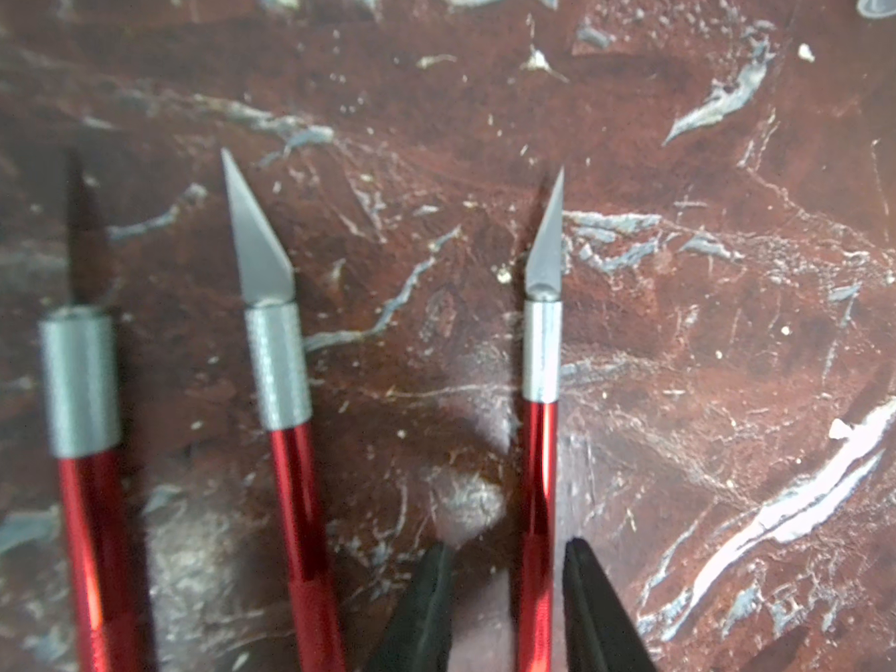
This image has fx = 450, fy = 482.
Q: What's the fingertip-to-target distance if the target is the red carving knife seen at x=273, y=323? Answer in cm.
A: 6.4 centimetres away.
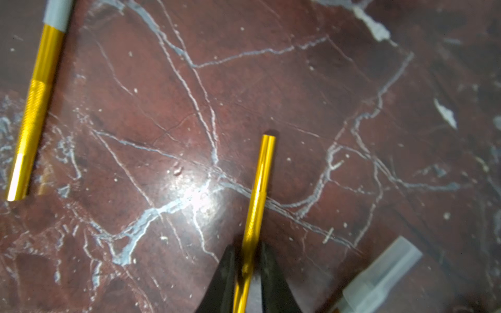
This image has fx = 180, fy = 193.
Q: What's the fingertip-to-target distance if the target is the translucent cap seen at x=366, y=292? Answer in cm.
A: 6.0 centimetres away.
